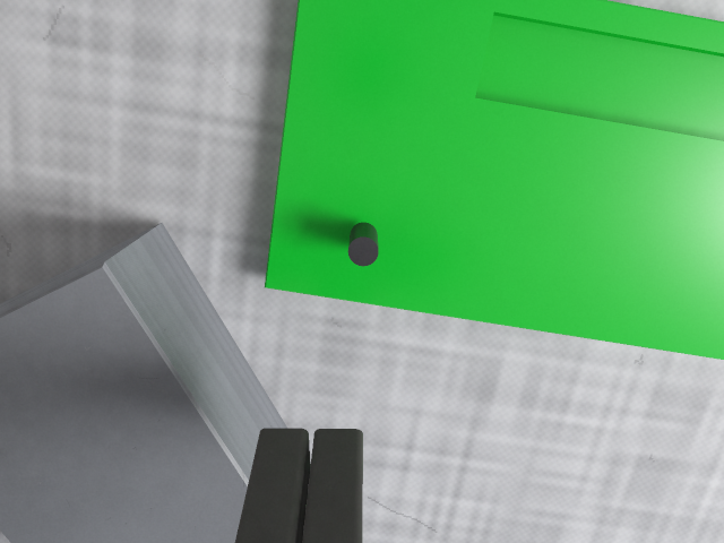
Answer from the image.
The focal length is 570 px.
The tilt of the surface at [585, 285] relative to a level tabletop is 0 deg.
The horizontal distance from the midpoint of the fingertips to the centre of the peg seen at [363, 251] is 36 millimeters.
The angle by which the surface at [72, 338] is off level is 0 deg.
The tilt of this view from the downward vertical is 19 deg.
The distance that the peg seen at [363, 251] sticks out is 16 millimeters.
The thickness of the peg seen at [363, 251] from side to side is 8 millimeters.
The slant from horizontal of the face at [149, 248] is 90 deg.
